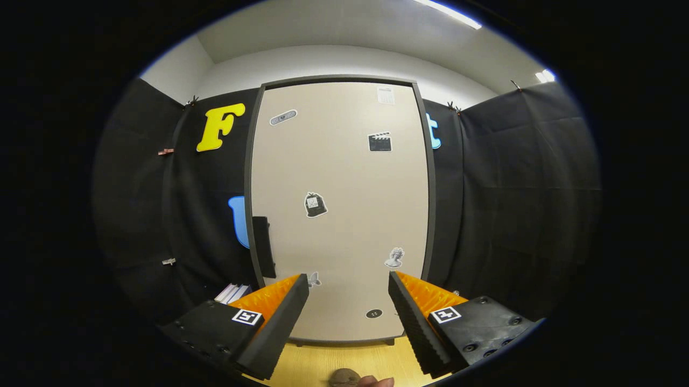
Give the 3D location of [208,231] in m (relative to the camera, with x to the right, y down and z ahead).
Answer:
(-0.695, 0.204, 0.618)

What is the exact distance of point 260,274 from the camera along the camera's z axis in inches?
12.89

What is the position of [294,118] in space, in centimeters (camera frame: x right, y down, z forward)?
(-12.6, -20.0, 34.3)

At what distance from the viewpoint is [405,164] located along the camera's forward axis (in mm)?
344

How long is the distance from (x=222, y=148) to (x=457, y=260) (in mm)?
1686

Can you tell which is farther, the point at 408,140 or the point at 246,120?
the point at 246,120

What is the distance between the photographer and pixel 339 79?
357mm

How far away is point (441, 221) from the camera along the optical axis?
0.99 m

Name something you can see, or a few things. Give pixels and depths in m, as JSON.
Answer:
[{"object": "shoe cabinet door", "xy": [339, 209], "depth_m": 0.339}]

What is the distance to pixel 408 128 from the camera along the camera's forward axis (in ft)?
1.14

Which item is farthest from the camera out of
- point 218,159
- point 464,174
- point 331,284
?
point 464,174

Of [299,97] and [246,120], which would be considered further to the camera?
[246,120]

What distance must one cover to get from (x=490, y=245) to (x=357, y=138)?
42.25 inches

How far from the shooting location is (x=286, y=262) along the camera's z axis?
33.4cm

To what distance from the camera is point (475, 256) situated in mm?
854

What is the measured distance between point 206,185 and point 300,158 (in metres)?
0.70

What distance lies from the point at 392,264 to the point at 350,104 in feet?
1.39

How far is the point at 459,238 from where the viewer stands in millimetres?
1003
